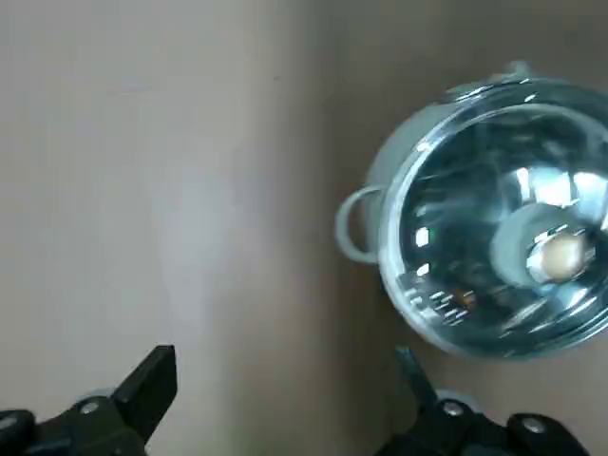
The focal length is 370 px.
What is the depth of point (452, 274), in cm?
35.0
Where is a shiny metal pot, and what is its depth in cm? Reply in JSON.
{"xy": [482, 199], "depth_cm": 34.7}
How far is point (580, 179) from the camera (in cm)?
34.0
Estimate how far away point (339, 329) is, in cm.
48.0
